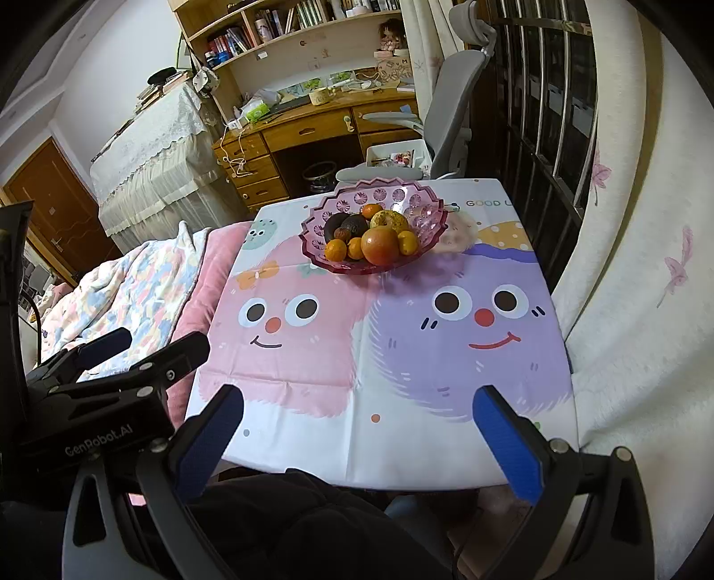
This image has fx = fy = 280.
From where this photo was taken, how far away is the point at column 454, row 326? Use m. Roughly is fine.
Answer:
0.41 m.
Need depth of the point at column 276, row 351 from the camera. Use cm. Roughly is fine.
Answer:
46 cm.
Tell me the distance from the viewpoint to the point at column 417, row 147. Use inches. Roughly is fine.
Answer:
38 in.
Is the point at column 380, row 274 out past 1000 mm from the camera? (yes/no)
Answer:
No.
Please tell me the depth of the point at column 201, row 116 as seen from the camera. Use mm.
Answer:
1137 mm.
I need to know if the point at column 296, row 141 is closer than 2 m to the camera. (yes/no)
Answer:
Yes.
